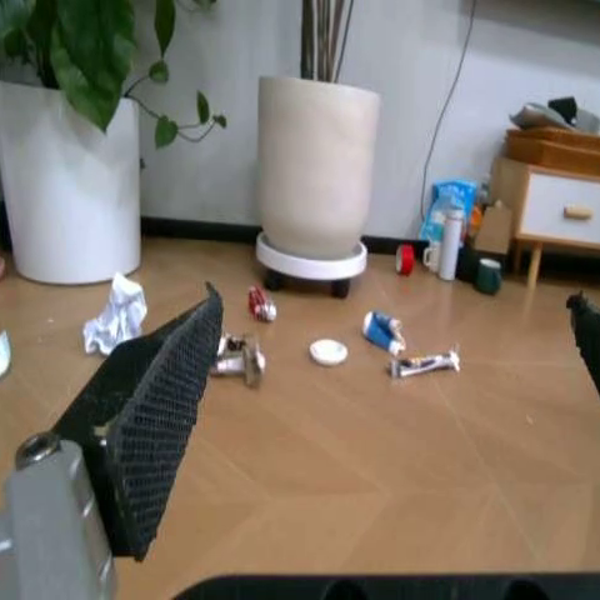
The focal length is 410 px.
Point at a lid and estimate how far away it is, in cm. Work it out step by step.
Position in the image: (326, 351)
Opposite edges: (309, 353), (348, 353)
Size in the image = 348 - 309 = 39 px
Physical size ≈ 9.7 cm
Depth = focal length × physical size / size in the image = 410 × 9.7 / 39 = 102.0 cm
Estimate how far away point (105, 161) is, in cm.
113.6
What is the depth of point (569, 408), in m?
0.952
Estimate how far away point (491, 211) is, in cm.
158.2
